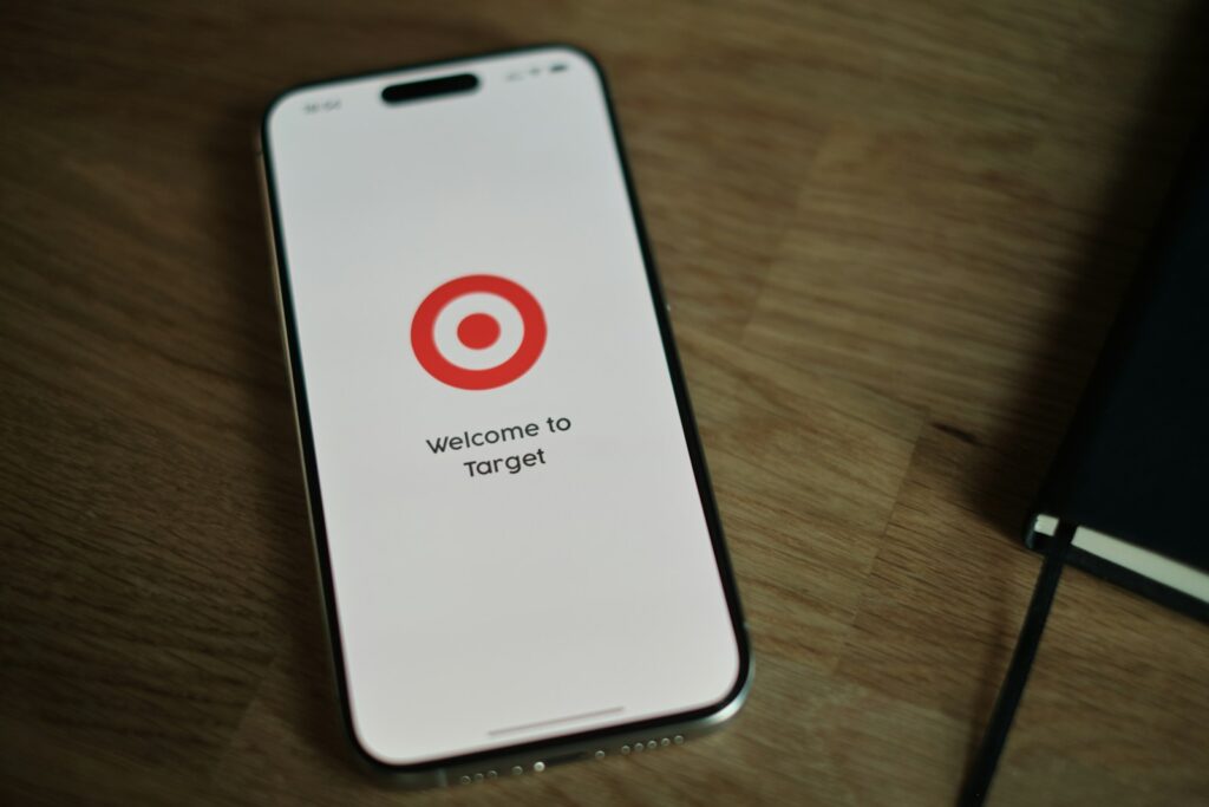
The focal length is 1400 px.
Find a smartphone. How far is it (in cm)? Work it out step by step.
Location: (491, 420)
Edges: (418, 69), (563, 759)
Span in the image = sqrt((563 - 418)^2 + (759 - 69)^2) = 705 px
Physical span: about 14.0 cm
Distance = focal length * physical span / span in the image = 1400 * 14.0 / 705 = 27.8 cm
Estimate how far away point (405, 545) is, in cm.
27.2
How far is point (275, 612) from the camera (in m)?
0.273
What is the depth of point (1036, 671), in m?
0.267
